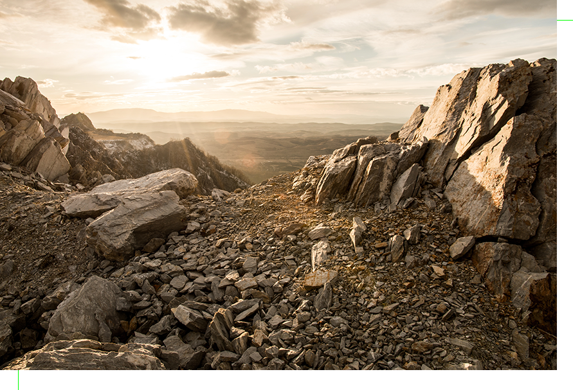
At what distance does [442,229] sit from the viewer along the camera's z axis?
7.83 m

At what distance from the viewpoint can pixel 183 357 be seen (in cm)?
589

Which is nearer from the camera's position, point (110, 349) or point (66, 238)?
point (110, 349)

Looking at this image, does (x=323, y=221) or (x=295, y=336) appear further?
(x=323, y=221)

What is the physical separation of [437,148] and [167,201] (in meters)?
10.3

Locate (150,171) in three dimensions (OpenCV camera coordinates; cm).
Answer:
(-1936, -329, 3882)

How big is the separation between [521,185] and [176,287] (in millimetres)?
9600

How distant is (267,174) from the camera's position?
2317 inches

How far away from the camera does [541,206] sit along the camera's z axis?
6591mm

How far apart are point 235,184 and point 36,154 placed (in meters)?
18.9

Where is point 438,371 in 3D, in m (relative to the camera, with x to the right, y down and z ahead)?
(2.83, 3.29, 5.06)

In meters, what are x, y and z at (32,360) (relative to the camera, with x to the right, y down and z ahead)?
(-4.53, 2.95, 4.89)

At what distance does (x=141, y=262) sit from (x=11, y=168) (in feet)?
44.7

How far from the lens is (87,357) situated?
5.10 metres

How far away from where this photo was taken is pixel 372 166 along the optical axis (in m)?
10.00

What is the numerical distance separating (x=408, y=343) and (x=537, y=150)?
5.99 m

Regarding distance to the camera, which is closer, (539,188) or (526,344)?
(526,344)

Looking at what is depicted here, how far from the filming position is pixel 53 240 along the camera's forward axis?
10.3 metres

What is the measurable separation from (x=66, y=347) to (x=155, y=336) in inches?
69.2

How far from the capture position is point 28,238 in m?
10.5

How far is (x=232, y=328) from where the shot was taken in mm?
6289

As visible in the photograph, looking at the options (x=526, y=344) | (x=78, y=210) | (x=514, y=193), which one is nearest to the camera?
(x=526, y=344)

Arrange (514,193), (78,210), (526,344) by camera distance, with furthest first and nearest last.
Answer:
1. (78,210)
2. (514,193)
3. (526,344)
